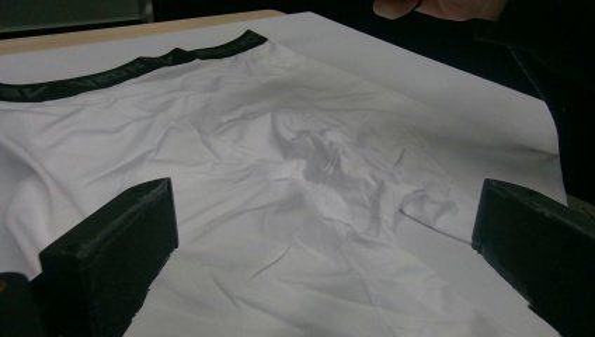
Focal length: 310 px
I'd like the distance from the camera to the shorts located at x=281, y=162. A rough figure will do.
I'd estimate 25 centimeters.
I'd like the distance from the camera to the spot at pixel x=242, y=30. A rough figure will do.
I'd estimate 49 centimeters.
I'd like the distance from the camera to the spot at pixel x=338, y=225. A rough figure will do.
I'd estimate 20 centimeters.
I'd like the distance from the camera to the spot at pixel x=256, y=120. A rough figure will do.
I'd estimate 29 centimeters.
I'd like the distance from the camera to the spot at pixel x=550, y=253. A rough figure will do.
I'd estimate 6 centimeters.
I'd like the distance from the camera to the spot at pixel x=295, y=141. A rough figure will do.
I'd estimate 27 centimeters.
